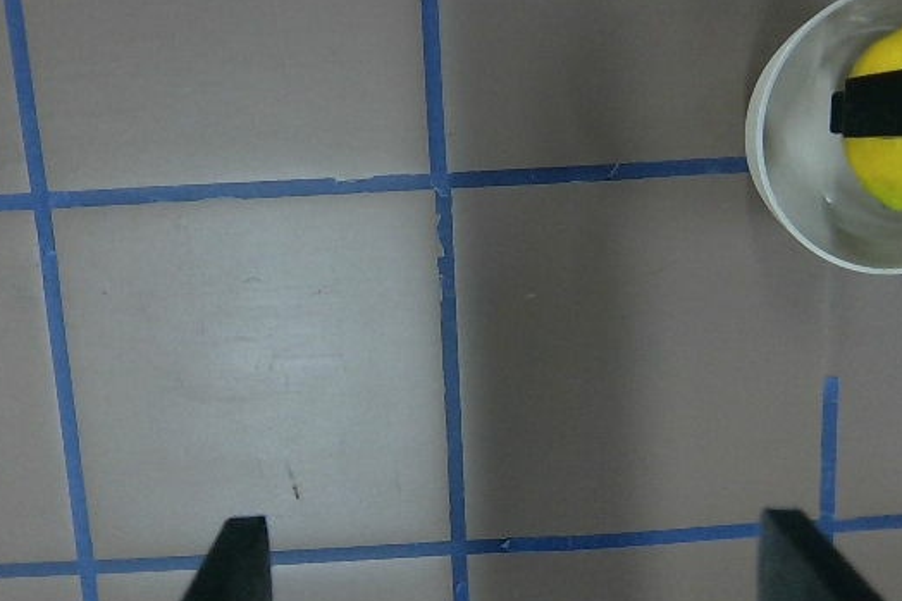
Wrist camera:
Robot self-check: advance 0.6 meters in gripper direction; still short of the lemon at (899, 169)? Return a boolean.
false
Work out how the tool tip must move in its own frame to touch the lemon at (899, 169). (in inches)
In the end effector's frame, the offset from the fingertips to the lemon at (899, 169) is 8.8 inches to the right, 2.6 inches up and 10.6 inches forward.
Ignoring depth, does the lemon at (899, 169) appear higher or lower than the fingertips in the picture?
In the picture, the lemon at (899, 169) appears higher than the fingertips.
